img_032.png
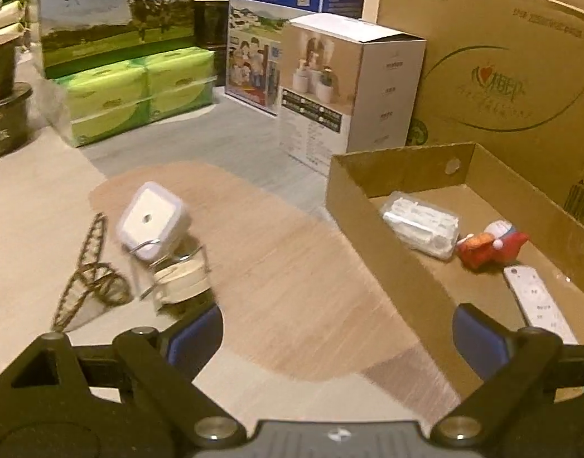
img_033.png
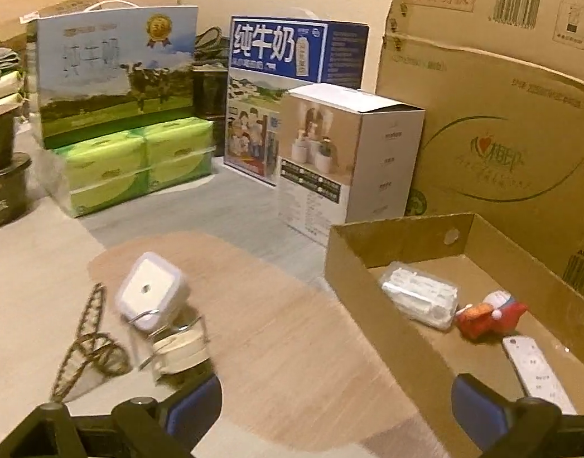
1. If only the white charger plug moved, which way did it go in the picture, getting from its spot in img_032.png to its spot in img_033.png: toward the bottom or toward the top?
toward the bottom
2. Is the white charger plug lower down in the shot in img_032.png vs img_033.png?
no
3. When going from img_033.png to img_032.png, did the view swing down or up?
down
